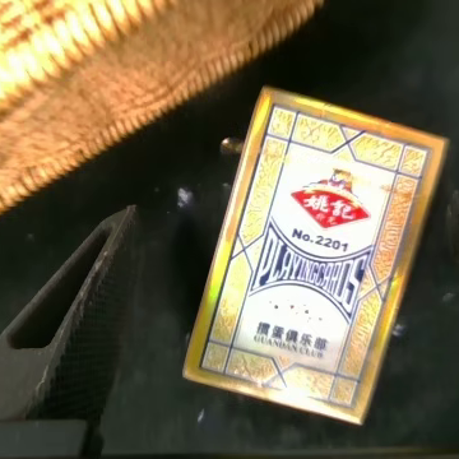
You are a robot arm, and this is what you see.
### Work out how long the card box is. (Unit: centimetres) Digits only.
9.2

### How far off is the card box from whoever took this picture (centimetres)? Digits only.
12.5

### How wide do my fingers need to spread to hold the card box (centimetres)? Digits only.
5.9

